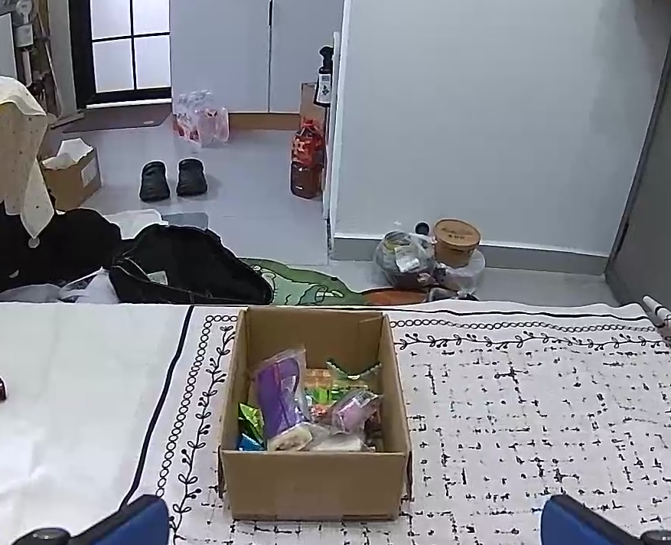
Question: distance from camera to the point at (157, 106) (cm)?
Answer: 294.4

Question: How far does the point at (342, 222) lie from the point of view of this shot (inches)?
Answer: 65.1

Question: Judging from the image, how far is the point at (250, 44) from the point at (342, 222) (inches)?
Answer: 49.0

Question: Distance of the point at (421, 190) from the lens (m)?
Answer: 1.591

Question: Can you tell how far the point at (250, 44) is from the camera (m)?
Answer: 2.418

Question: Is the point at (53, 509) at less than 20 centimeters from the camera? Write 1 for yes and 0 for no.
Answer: 0

